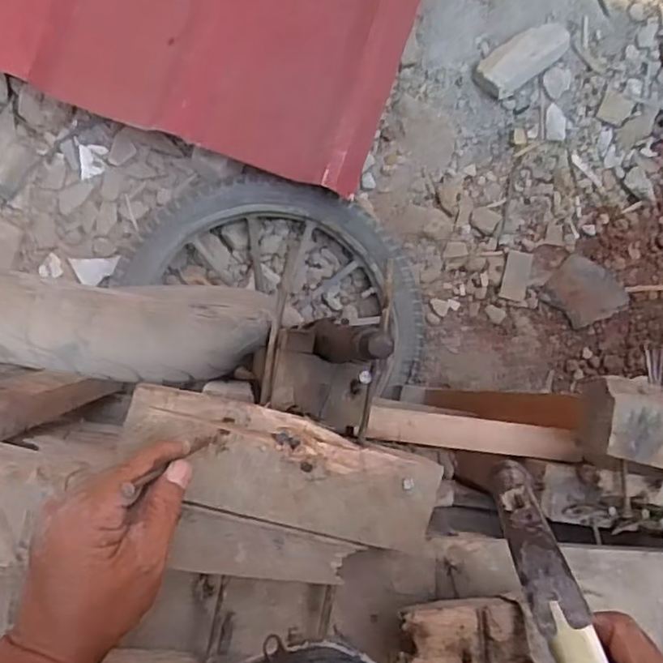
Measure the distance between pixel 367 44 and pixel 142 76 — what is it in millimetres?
375

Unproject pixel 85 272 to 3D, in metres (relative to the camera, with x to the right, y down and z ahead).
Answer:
(-0.448, -0.107, 1.162)

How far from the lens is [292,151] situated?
1045 millimetres

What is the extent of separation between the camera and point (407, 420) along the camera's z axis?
576 millimetres

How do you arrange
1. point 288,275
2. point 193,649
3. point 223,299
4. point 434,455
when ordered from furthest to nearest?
point 288,275 → point 223,299 → point 434,455 → point 193,649

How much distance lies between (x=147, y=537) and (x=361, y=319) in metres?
0.853

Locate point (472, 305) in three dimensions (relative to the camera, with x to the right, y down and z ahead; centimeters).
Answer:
(27.1, -5.1, 122.9)

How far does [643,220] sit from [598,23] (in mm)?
416

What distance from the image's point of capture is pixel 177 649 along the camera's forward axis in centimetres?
48.7

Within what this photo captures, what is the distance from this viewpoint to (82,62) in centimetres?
102.8

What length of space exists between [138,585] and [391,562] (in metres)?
0.234

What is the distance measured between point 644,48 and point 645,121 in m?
0.157

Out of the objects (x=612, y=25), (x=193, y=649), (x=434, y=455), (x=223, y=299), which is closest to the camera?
(x=193, y=649)

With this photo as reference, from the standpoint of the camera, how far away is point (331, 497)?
46.5 cm

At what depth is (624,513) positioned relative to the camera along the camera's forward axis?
1.690 ft

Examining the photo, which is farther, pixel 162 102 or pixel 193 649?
pixel 162 102

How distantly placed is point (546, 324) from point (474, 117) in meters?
0.432

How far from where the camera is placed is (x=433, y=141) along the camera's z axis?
49.09 inches

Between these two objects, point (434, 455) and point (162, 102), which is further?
point (162, 102)

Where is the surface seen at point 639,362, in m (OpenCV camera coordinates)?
(0.597, 0.060, 1.234)

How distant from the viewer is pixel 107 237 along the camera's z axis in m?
1.171

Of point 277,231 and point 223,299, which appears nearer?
point 223,299

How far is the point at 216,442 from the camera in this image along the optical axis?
44.9 centimetres
